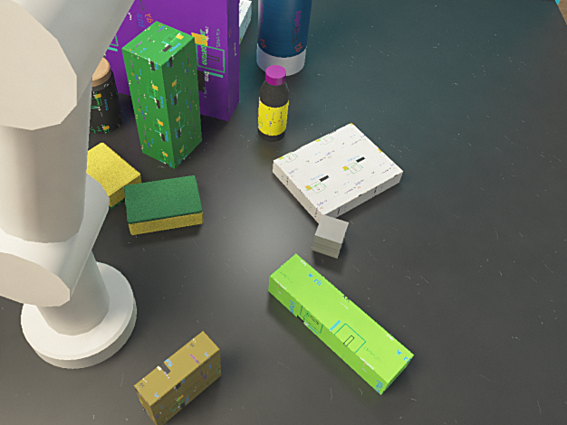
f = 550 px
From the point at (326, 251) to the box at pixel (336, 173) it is 129 mm.
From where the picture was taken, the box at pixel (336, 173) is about 815 mm away.
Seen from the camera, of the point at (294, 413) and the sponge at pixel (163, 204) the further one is the sponge at pixel (163, 204).
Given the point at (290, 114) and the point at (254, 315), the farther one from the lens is the point at (290, 114).
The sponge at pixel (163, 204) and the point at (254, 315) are 198 mm apart.
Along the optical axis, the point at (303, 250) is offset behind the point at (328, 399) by 121 mm.
